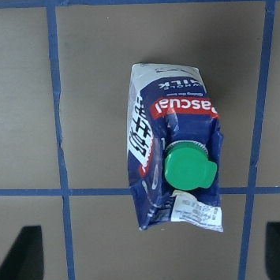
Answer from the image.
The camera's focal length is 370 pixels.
To reach the milk at (175, 147), the hand has to go right.
The forward distance from the fingertips along the gripper's pointing direction to the milk at (175, 147) is 0.09m.
